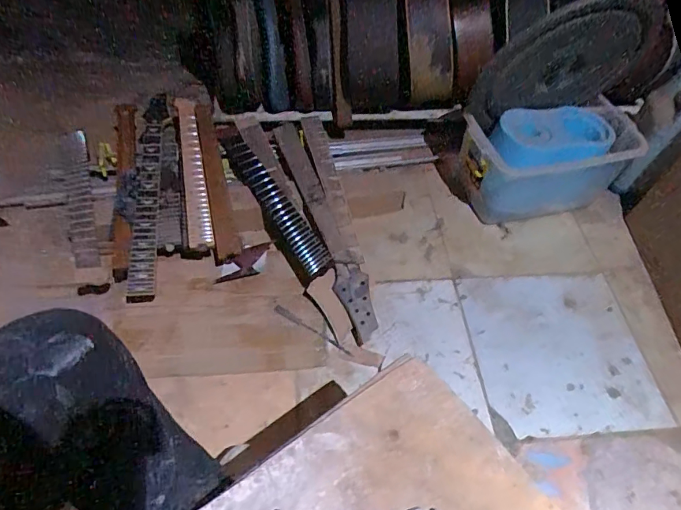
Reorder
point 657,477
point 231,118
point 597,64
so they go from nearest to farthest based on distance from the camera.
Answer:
point 657,477 → point 597,64 → point 231,118

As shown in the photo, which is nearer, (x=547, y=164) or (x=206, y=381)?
(x=206, y=381)

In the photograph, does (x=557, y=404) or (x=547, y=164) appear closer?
(x=557, y=404)

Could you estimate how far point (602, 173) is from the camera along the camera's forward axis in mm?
1160

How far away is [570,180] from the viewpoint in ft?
3.78

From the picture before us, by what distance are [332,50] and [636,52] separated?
0.77 metres

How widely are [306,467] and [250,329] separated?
0.56 metres

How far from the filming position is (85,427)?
411 mm

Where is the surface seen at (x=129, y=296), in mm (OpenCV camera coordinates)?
(-482, 96, 1038)

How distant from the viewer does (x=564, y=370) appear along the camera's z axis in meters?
1.02

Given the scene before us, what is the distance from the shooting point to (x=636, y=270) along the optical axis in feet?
3.92

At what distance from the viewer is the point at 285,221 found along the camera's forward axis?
1.16m

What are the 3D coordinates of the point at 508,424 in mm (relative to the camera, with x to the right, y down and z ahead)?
(350, 355, 948)

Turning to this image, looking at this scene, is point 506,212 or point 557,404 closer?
point 557,404

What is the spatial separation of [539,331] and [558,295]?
12.5cm

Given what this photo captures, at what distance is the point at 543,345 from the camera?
105.6 centimetres

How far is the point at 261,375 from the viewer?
0.99 m

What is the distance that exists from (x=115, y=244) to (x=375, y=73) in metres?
0.82

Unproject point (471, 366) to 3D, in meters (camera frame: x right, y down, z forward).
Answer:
(0.292, 0.250, 1.017)

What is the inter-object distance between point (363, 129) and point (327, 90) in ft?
0.51

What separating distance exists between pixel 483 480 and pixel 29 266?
3.556 ft

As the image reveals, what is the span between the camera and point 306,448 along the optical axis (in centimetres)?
53.1

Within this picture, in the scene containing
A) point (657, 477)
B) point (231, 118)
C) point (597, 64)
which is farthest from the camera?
point (231, 118)
